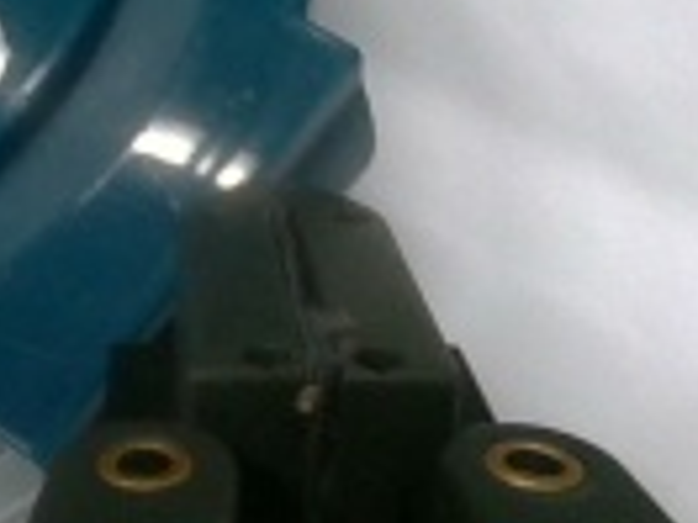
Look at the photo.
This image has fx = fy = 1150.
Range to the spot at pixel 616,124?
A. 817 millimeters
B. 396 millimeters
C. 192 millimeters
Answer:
C.
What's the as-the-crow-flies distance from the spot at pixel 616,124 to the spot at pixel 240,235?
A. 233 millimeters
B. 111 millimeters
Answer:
B.
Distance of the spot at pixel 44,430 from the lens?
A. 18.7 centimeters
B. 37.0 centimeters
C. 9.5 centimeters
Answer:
C.
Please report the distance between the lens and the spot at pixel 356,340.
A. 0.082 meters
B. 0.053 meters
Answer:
A.
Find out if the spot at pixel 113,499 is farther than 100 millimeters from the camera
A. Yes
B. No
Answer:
B.
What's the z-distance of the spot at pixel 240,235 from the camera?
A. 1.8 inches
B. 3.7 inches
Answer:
B.
